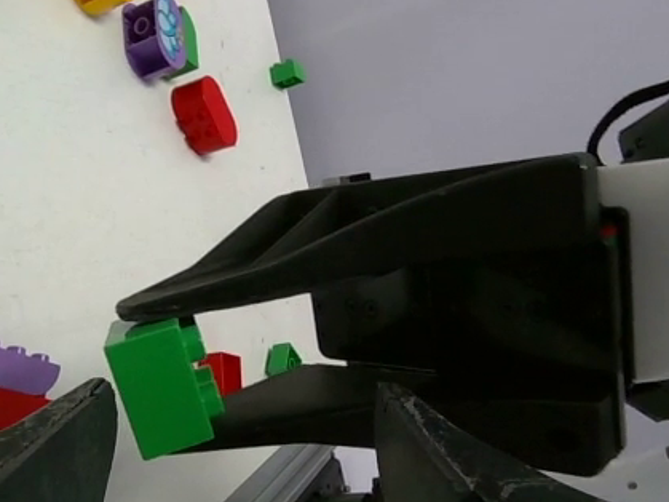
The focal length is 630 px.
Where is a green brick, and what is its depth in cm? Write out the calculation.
Location: (170, 397)
Endpoints: (146, 325), (187, 448)
Span in the image = √((187 − 146)² + (448 − 325)²) = 130 px
Physical span ≈ 3.4 cm
Depth = focal length × physical span ÷ span in the image = 630 × 3.4 ÷ 130 = 16.5 cm
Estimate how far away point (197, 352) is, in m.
0.16
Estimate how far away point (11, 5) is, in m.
0.38
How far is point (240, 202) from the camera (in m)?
0.62
